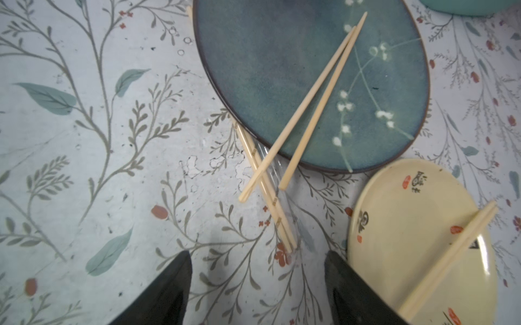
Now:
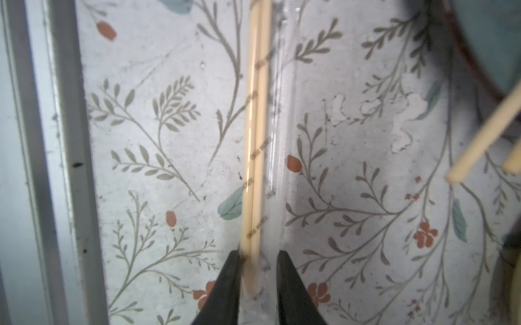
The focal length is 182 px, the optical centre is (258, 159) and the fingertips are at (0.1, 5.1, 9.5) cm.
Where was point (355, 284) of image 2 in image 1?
[232, 317]
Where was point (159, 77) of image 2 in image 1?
[37, 158]
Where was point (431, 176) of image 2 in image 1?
[275, 204]
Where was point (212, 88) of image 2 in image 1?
[85, 162]
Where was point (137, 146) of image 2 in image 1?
[4, 218]
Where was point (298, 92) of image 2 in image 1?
[159, 158]
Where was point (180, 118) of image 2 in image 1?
[53, 188]
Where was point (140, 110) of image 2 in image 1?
[12, 186]
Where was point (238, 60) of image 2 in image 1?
[109, 140]
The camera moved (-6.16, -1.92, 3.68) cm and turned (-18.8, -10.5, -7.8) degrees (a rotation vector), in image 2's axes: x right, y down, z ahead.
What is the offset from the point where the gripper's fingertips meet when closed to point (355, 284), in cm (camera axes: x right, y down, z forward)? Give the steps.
Same point in image 1: (232, 317)
Lens distortion: small
With the camera's turn undone = (232, 317) rotated by (18.8, 10.5, 7.8) degrees = (254, 230)
Disparity in x = 254 − 355 = -101 px
Pixels from centre = 254 − 258 = -4 px
Depth = (focal length × move right − pixels from centre × move ahead) ÷ disparity = (182 × (-6.16) − (-4) × 3.68) ÷ (-101) = (-1121.12 − (-14.72)) ÷ (-101) = -1106.4 ÷ (-101) = 11.0 cm
Right of the camera ≈ 5.9 cm
Down from the camera ≈ 7.1 cm
From the fingertips = (right, down, depth) − fingertips = (5.9, 7.1, 11.0) − (0.1, 5.1, 9.5) = (5.8, 2.0, 1.5) cm
Would closing now pinch that exact spot? no
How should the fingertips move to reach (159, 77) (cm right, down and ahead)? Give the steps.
Same point in image 1: (37, 158)
Lens distortion: small
With the camera's turn undone = (37, 158) rotated by (18.8, 10.5, 7.8) degrees = (98, 76)
Disparity in x = 98 − 159 = -61 px
Pixels from centre = 98 − 258 = -160 px
Depth = (focal length × move right − pixels from centre × move ahead) ÷ disparity = (182 × (-6.16) − (-160) × 3.68) ÷ (-61) = (-1121.12 − (-588.8)) ÷ (-61) = -532.32 ÷ (-61) = 8.7 cm
Right of the camera ≈ -4.7 cm
Down from the camera ≈ -3.6 cm
From the fingertips = (right, down, depth) − fingertips = (-4.7, -3.6, 8.7) − (0.1, 5.1, 9.5) = (-4.8, -8.7, -0.8) cm
Would closing now pinch that exact spot? no
